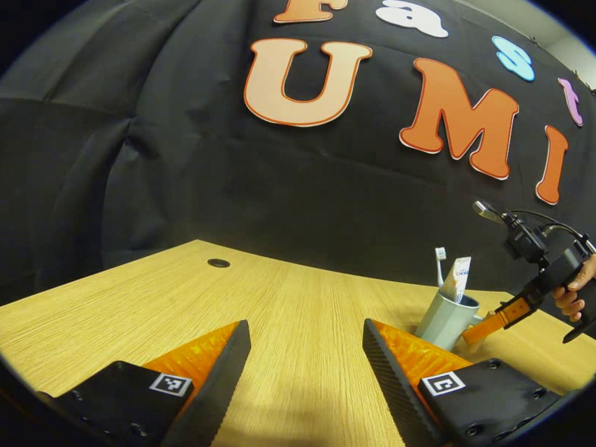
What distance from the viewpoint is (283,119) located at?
54.6 centimetres

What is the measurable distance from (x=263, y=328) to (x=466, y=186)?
2.092 ft

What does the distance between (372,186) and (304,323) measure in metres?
0.403

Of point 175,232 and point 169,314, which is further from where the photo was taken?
point 175,232

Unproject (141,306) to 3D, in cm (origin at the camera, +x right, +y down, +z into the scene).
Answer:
(-24.8, 14.6, 29.2)

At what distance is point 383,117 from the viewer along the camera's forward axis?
0.513 m

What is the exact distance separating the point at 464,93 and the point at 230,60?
690 millimetres

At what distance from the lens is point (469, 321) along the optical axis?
0.848 ft

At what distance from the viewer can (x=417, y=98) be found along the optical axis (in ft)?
1.584

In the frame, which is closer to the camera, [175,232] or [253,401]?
[253,401]

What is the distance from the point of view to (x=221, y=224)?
65.2cm

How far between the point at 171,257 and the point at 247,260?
204 millimetres

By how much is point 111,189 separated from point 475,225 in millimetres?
1078

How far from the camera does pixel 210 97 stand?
0.551 meters

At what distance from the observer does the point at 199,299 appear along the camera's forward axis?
14.66 inches

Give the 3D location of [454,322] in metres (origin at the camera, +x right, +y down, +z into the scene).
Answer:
(0.227, 0.164, 0.263)

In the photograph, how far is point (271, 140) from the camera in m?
0.571

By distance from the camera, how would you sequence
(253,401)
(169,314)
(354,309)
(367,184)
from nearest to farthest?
1. (253,401)
2. (169,314)
3. (354,309)
4. (367,184)

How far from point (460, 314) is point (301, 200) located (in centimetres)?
46.8

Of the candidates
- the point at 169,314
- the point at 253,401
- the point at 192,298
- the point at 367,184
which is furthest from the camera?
the point at 367,184

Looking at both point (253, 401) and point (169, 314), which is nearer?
point (253, 401)

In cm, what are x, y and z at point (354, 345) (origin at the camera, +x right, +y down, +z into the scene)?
(8.7, 21.9, 32.0)

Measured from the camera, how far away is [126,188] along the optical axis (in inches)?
21.59
